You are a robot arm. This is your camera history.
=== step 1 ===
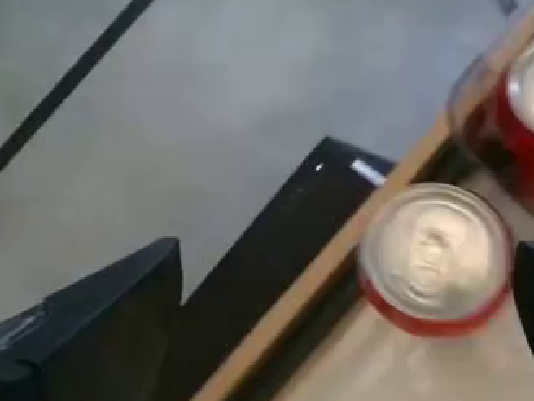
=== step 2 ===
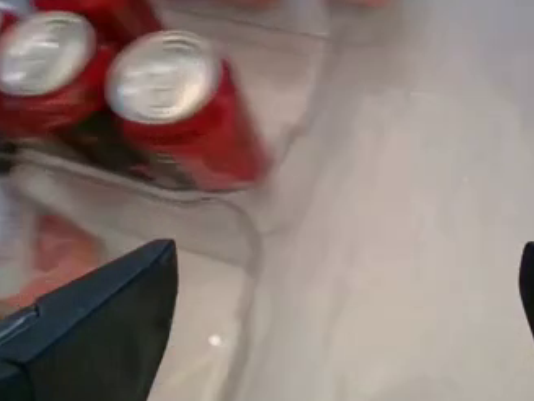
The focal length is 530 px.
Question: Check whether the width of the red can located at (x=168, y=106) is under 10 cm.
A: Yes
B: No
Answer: A

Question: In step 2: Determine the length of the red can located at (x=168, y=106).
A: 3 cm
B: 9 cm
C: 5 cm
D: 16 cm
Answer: B

